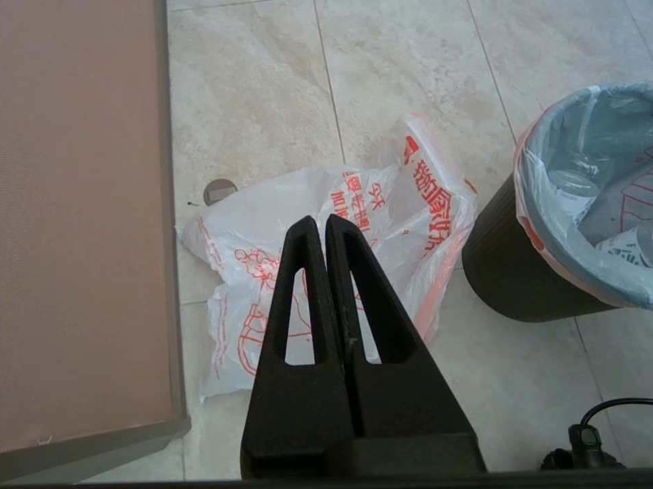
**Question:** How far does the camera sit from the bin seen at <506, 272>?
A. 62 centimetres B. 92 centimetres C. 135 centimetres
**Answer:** A. 62 centimetres

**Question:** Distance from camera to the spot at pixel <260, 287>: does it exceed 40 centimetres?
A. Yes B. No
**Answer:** A. Yes

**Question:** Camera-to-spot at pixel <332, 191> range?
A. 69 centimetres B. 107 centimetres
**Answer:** A. 69 centimetres

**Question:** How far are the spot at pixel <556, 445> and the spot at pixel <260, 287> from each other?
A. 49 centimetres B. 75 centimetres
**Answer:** A. 49 centimetres

